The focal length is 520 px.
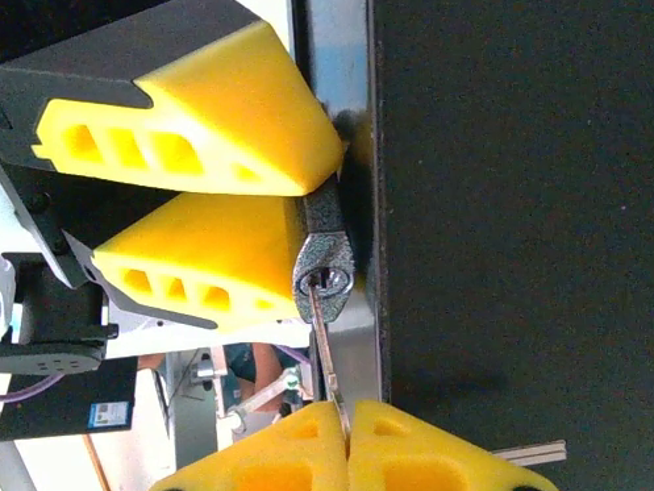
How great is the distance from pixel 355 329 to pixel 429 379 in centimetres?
2.3

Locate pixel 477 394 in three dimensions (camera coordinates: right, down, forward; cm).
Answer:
(3.9, 3.9, 13.5)

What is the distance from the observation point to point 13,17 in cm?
12.8

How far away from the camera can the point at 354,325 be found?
13.9cm

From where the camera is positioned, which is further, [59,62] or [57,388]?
[57,388]

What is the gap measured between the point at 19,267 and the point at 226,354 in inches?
28.83

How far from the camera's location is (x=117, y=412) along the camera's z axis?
0.963 m

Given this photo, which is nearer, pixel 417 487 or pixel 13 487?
pixel 417 487

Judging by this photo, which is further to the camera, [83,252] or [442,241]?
[83,252]

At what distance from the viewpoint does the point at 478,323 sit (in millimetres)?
125

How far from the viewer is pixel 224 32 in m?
0.107

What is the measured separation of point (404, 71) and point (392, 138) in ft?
0.043

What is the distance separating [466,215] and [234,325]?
0.223 ft

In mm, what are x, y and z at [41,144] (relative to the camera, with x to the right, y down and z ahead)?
(-64, -23, 116)

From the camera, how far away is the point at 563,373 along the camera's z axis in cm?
13.7

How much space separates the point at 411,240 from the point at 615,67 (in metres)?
0.057

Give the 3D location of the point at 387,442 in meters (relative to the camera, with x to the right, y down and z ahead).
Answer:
(0.009, 0.029, 0.075)

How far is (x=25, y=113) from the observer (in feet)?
0.365

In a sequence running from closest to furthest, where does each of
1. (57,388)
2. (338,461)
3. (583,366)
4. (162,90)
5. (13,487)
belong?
(338,461) → (162,90) → (583,366) → (57,388) → (13,487)

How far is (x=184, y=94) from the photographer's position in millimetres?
96

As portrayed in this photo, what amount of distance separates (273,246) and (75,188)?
6.2cm

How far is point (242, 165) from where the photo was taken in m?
0.102

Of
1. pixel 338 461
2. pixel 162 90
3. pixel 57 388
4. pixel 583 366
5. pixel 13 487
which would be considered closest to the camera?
pixel 338 461
